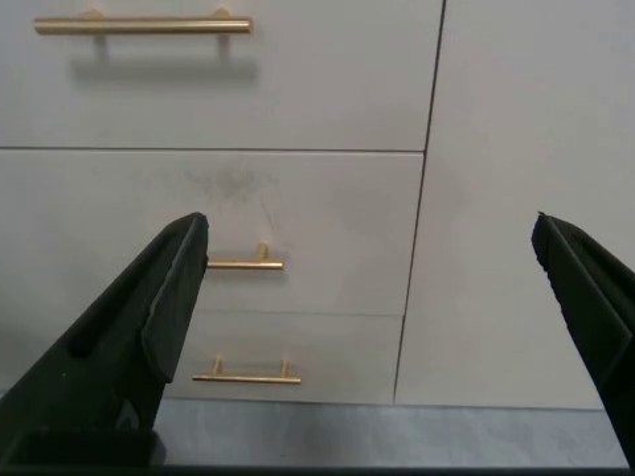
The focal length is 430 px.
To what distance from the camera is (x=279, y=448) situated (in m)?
0.703

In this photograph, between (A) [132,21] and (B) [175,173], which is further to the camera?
(B) [175,173]

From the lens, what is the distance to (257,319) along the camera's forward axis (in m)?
0.528

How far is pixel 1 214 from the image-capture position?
44.3 centimetres

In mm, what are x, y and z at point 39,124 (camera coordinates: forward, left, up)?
(366, 230, 94)

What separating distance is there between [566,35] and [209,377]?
55.0 cm

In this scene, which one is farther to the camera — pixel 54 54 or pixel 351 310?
pixel 351 310

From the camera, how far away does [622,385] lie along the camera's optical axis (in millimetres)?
86

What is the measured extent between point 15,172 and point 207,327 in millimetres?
263

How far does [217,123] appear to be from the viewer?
0.350m

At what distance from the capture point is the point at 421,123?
0.332 m

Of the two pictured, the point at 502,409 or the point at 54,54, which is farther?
the point at 502,409

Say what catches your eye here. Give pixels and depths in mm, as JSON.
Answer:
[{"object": "plain panel", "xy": [582, 158], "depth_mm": 337}]

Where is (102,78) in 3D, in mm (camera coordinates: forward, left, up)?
(333, 162, 121)

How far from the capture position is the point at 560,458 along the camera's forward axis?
65.1cm

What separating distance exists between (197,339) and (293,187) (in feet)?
0.943

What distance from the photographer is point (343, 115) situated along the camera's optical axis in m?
0.334

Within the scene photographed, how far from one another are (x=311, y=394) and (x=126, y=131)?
1.500ft
